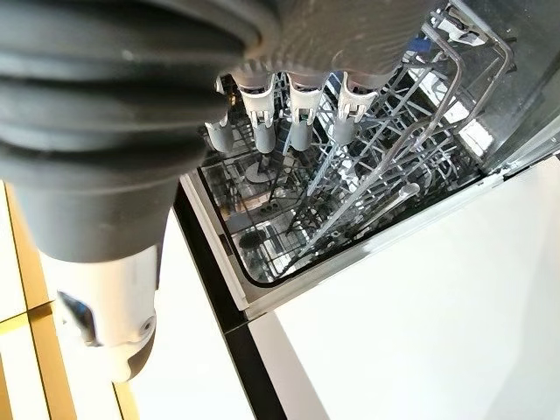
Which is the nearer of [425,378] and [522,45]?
[522,45]

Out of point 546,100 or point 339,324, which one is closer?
point 546,100

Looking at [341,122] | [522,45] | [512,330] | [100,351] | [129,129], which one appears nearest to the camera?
[129,129]

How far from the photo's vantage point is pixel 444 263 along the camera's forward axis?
380 millimetres

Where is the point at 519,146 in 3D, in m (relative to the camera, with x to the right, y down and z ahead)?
(0.287, -0.087, 0.312)

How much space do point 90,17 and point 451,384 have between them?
0.421 meters

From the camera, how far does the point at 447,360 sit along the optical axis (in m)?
0.325

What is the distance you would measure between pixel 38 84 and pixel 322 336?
0.317 metres

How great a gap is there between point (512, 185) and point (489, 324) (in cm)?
26.4

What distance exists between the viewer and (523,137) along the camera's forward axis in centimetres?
29.6

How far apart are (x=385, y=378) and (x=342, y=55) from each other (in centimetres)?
33.1

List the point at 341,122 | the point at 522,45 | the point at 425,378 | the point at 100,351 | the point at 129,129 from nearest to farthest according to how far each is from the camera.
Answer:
the point at 129,129
the point at 100,351
the point at 341,122
the point at 522,45
the point at 425,378

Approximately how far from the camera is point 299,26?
0.062m

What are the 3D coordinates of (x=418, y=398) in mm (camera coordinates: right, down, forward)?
(166, 191, 301)

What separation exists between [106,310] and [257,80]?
117mm

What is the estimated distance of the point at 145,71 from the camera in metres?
0.044

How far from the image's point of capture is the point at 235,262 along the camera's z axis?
1.043ft

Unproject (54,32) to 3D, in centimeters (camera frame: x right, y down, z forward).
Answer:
(-2.9, -2.6, 3.7)

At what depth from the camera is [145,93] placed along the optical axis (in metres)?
0.046

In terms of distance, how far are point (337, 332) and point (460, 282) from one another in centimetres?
19.7

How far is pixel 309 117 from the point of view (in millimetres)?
167

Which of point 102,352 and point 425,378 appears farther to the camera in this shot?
point 425,378

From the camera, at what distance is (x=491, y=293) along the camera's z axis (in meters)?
0.375
